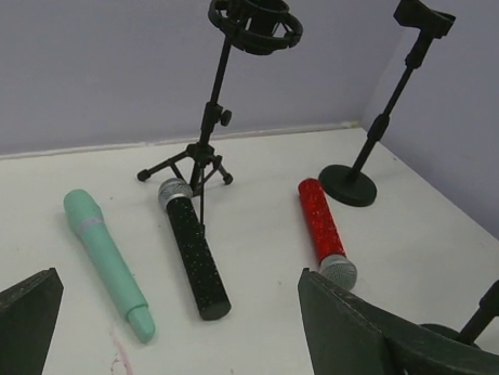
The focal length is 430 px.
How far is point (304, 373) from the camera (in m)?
0.489
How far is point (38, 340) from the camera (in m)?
0.131
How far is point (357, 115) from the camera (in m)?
1.020
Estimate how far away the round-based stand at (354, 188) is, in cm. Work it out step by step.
Actual span ≈ 10.5 cm
Opposite edges: (321, 172), (374, 199)
Span in pixels = √((374 − 321)² + (199 − 172)²) = 59 px
Distance from the camera = focal length × actual span / span in pixels = 430 × 10.5 / 59 = 76.5 cm
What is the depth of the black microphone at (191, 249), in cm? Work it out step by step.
Actual span ≈ 3.6 cm
Opposite edges: (181, 253), (207, 244)
Span in pixels = √((207 − 181)² + (253 − 244)²) = 28 px
Distance from the camera = focal length × actual span / span in pixels = 430 × 3.6 / 28 = 55.3 cm
